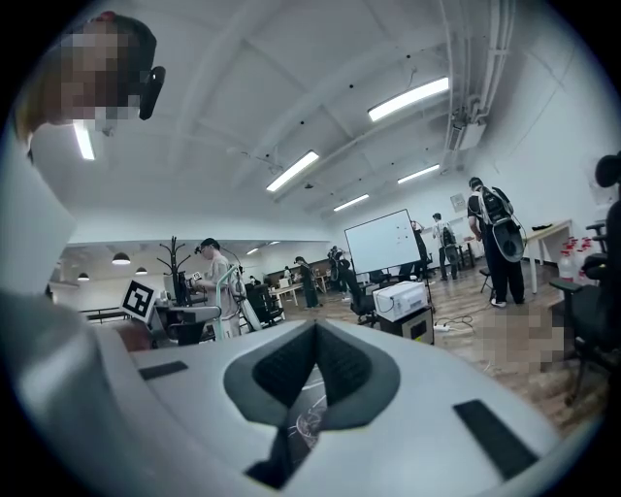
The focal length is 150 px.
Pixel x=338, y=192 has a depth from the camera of 4.8 meters.
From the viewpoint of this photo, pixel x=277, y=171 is 2.7 meters away.
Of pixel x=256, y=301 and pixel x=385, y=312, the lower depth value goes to pixel x=385, y=312.
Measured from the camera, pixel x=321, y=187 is 4.4 meters away.
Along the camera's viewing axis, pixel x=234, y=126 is 2.0 meters out.
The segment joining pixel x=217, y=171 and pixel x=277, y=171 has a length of 1.6 meters.
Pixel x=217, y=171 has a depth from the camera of 2.9 meters.
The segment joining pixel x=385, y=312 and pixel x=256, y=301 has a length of 2.7 meters.
